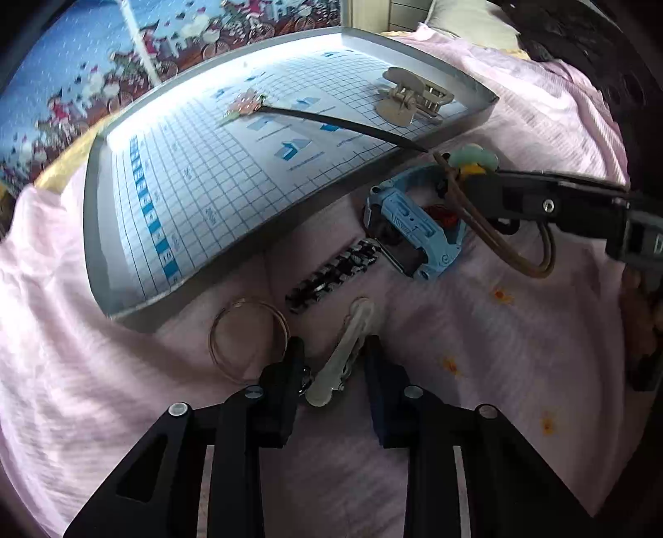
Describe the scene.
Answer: A shallow tray with a blue-and-white printed grid rests on rumpled pale pink cloth, with a claw-shaped clip and a dark stick-like item on it. Beside it are a blue clip, a black-and-white patterned piece, a metal ring and a pale clip. Black gripper jaws reach in from the bottom, and another black gripper comes in from the right.
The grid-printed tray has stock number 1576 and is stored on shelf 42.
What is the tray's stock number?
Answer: The tray's stock number is 1576.
Please report the distance between the lens and the spot at pixel (247, 127). Roughly is fine. Say it as you would aloud.
Answer: seventeen centimetres
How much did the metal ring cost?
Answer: The photo doesn't show what the metal ring cost, so I can't tell.
What distance separates the spot at pixel (307, 308) from the camera? Roughly is fine. Say it as you would aloud.
Answer: twelve centimetres
Camera distance of the pale hair clip at (343, 351)? Roughly is fine. Say it as you would aloud.
Answer: eleven centimetres
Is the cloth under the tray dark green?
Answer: No, the cloth is pale pink.
